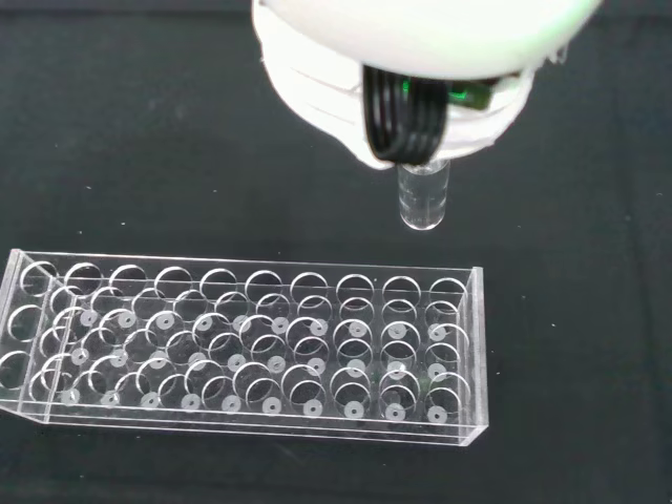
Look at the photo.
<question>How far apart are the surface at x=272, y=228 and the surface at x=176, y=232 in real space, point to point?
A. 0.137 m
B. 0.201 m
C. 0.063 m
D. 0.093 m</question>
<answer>C</answer>
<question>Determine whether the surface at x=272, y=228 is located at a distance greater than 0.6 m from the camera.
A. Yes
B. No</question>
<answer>B</answer>
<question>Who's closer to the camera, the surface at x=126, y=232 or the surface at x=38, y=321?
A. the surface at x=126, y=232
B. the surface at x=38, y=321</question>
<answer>B</answer>
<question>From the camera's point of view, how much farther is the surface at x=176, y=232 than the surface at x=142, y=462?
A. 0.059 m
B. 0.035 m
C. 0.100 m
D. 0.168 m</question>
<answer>A</answer>
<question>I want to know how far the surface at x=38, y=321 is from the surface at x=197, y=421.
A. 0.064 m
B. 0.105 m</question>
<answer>B</answer>
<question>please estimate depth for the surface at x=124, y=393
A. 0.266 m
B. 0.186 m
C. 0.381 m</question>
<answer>C</answer>
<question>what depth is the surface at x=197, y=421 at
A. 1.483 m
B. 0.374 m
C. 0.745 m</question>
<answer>B</answer>
